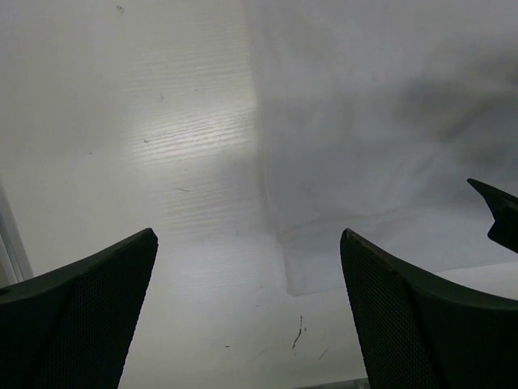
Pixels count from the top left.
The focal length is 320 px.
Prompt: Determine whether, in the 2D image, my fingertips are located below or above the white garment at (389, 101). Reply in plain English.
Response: In the 2D image, the fingertips are below the white garment at (389, 101).

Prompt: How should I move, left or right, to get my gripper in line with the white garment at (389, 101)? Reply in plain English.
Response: The white garment? right.

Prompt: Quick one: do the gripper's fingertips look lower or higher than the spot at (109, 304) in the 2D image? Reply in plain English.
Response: In the 2D image, the gripper's fingertips appear higher than the spot at (109, 304).

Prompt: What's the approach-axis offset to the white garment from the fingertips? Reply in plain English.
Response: Around 17.2 centimetres to go.

